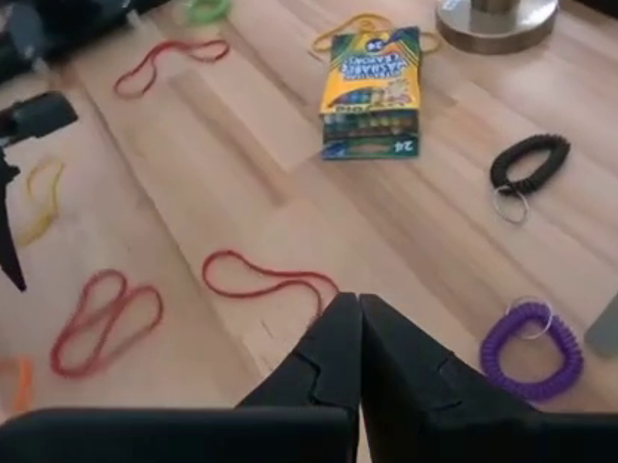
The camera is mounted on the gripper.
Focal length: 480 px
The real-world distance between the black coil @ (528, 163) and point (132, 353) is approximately 28.3 centimetres.
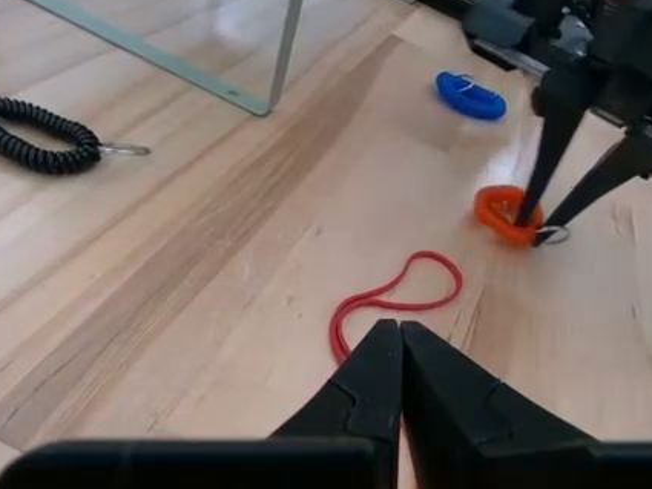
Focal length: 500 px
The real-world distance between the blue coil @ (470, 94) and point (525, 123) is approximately 5.3 centimetres.
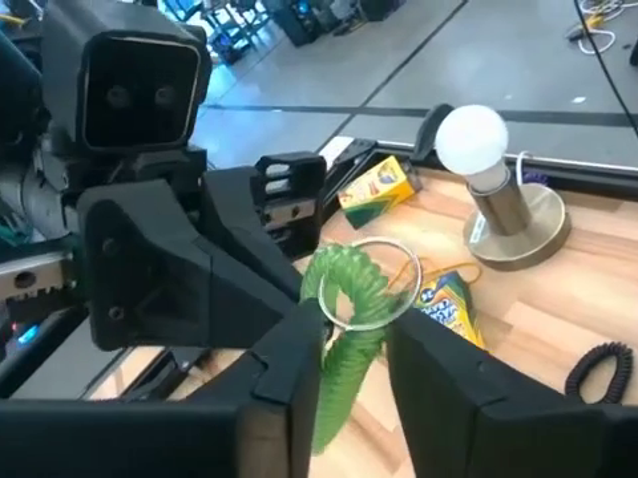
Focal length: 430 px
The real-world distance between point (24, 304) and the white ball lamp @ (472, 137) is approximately 32.2 centimetres.
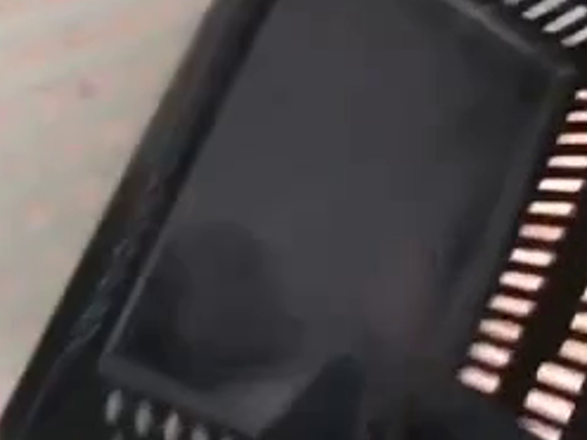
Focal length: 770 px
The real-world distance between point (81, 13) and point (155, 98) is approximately 4.5 centimetres.
